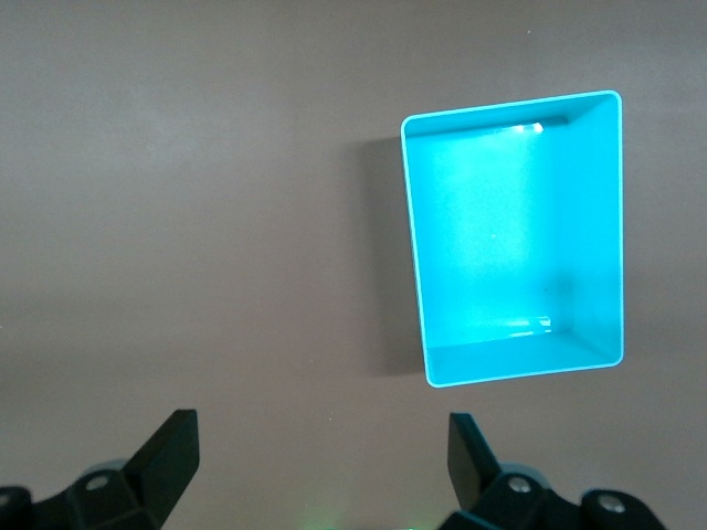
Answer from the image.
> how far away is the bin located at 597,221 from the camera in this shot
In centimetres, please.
53.3 centimetres
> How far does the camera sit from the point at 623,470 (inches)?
26.1 inches
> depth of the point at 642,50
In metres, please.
0.549 metres
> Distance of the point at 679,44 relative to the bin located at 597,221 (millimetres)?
258 millimetres
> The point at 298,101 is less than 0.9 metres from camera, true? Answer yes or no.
Yes
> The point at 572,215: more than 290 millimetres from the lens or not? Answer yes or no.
Yes
